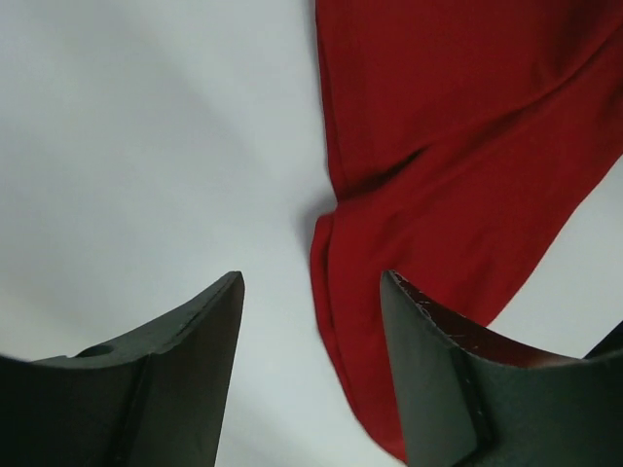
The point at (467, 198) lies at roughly 319 mm from the camera.
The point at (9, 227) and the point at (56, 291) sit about 55 mm from each other.
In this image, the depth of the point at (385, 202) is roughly 298 mm.
